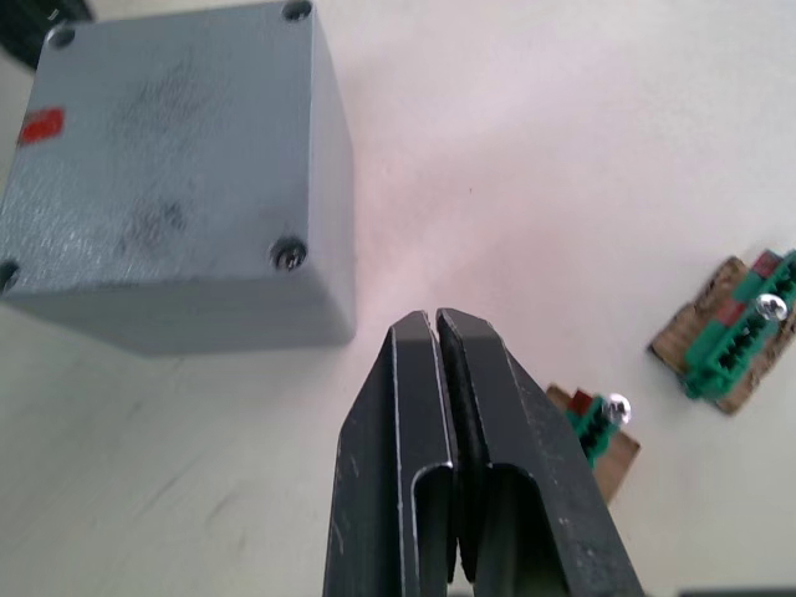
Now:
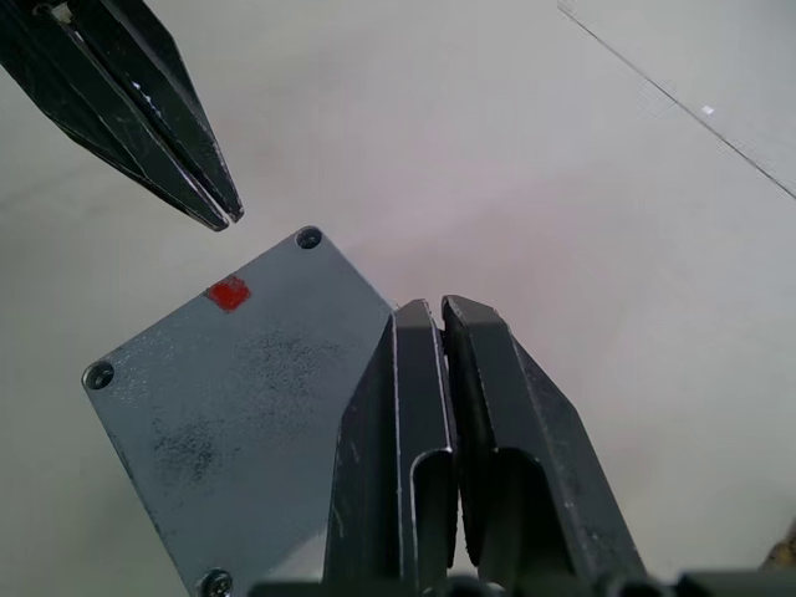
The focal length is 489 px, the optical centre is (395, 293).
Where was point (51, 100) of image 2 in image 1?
out of view
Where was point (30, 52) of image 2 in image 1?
out of view
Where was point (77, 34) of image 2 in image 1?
out of view
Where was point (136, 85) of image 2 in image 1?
out of view
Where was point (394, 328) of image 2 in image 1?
on the gripper
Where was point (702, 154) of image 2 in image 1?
out of view
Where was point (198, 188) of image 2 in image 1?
out of view
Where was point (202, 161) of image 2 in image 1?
out of view
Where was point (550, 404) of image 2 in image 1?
on the gripper
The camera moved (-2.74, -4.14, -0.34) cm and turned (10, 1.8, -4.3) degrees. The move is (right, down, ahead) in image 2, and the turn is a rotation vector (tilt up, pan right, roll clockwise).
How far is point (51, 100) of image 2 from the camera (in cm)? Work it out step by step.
In image 1: out of view, so can't triangulate
Depth ≈ 10.5 cm
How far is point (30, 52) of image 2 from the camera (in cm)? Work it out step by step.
In image 1: out of view, so can't triangulate
Depth ≈ 10.3 cm
